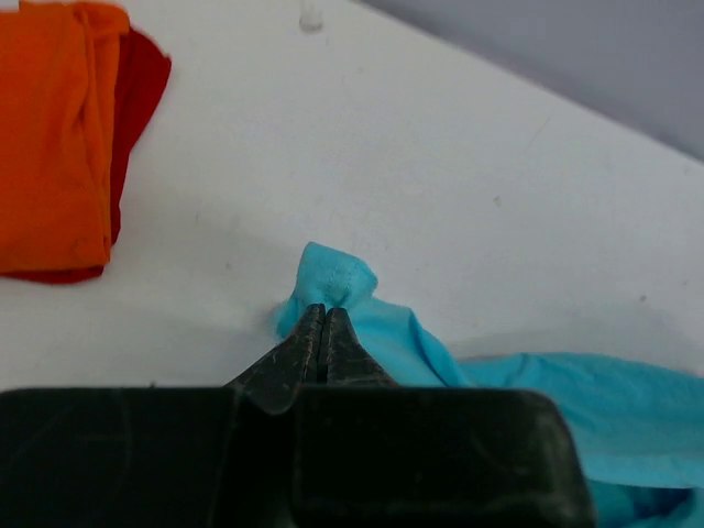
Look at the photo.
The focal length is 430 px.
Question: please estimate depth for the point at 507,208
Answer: 45.7 centimetres.

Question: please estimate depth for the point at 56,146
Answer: 28.8 centimetres.

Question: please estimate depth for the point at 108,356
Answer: 31.9 centimetres.

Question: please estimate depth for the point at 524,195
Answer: 46.8 centimetres.

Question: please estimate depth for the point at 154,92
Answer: 36.1 centimetres.

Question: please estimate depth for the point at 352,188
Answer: 41.0 centimetres.

